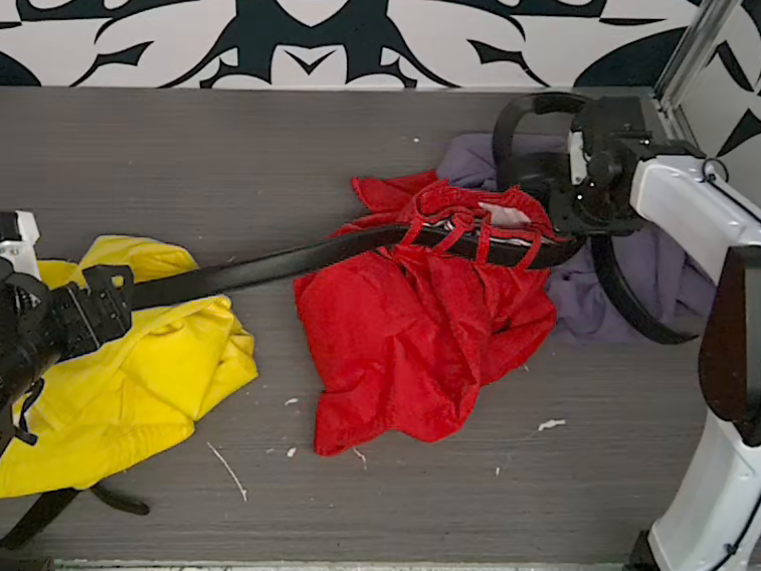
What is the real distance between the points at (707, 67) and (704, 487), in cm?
78.6
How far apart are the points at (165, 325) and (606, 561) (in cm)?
53.0
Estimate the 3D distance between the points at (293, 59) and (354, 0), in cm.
14.5
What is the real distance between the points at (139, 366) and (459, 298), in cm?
36.7
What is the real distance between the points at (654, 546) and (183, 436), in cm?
47.8
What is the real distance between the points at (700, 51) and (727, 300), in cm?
76.3
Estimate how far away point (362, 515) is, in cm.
83.5
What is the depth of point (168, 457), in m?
0.860
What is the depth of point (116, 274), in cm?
68.9
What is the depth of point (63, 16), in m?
1.144
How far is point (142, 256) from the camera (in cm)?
94.2
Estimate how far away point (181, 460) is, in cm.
86.0
